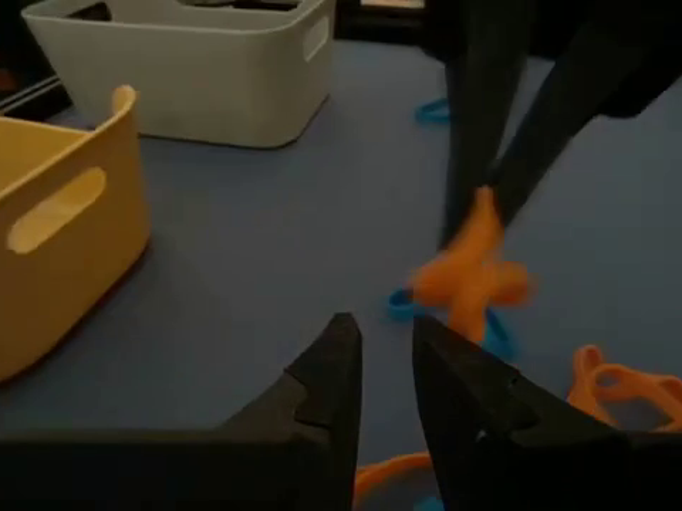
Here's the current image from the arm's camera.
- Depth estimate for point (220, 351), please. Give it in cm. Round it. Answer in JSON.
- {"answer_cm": 20}
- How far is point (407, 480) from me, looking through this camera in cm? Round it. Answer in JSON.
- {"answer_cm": 15}
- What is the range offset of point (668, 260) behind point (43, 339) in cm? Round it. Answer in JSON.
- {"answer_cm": 4}
